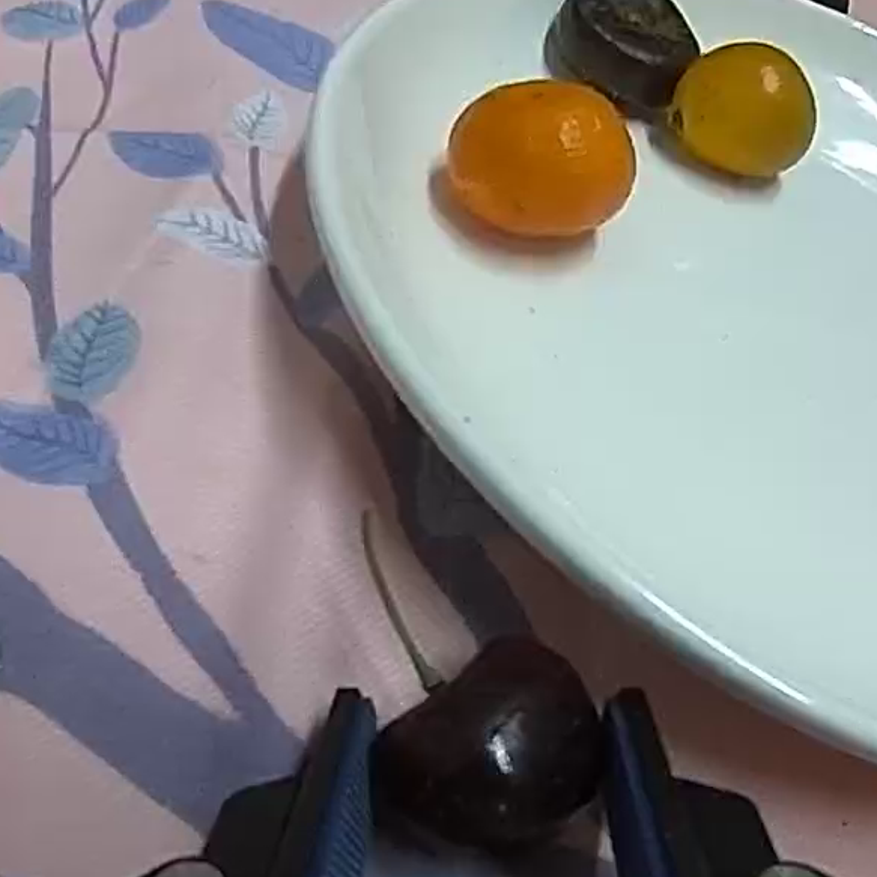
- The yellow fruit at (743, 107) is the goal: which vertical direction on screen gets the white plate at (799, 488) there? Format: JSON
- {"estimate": "up"}
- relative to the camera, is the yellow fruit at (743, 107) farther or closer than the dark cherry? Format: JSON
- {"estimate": "farther"}
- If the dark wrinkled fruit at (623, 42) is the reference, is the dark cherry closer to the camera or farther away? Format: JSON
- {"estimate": "closer"}
